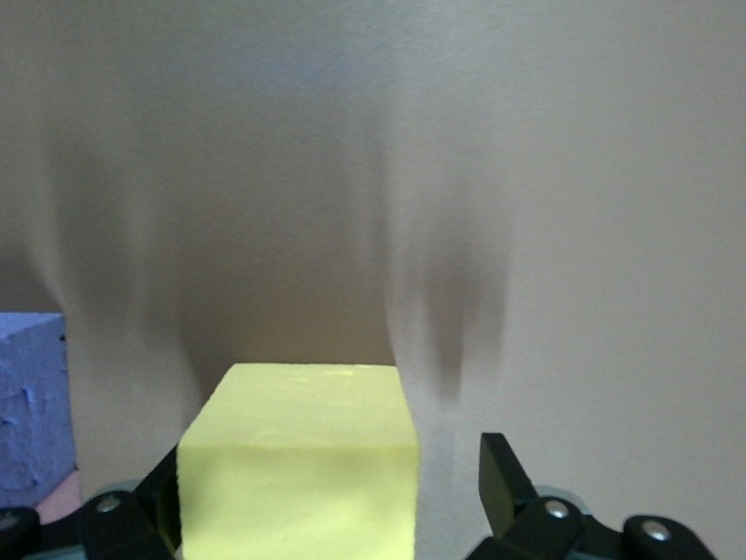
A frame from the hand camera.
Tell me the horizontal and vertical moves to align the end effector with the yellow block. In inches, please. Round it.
left by 0 inches, up by 1 inch
